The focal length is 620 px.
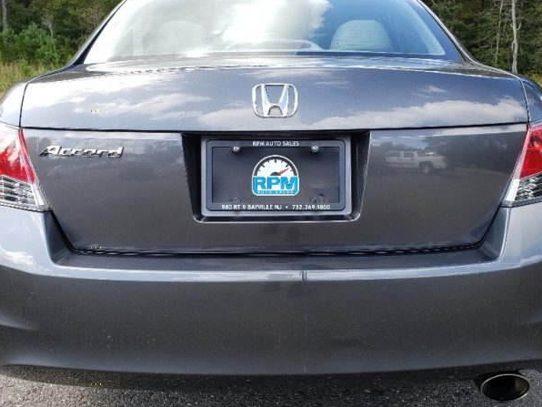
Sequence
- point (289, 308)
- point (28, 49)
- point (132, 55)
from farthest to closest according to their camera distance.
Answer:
point (28, 49)
point (132, 55)
point (289, 308)

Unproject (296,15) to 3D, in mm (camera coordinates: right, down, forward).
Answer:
(106, -768, 2534)

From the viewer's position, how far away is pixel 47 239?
1691mm

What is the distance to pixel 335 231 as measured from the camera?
1.67 meters

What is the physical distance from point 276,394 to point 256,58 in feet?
4.31

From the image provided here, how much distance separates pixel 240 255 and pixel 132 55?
3.37 feet

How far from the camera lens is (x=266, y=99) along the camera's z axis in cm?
164

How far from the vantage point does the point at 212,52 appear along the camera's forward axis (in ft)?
7.01

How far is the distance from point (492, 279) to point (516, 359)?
26cm

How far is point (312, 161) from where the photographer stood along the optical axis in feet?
5.46

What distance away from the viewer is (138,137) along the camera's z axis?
165cm

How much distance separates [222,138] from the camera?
165 cm

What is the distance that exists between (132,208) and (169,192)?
11 cm

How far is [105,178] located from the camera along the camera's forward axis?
1671mm

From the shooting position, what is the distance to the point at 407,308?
5.33 feet

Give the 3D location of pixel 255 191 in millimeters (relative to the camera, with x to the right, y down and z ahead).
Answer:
(-41, -32, 1673)

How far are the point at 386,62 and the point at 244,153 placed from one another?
0.60m

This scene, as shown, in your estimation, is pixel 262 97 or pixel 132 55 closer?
pixel 262 97

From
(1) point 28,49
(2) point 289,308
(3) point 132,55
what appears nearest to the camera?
(2) point 289,308

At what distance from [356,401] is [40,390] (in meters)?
1.26

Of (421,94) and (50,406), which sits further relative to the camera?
(50,406)

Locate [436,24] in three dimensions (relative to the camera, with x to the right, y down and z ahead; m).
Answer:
(0.71, -0.77, 2.65)

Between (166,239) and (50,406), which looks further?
(50,406)
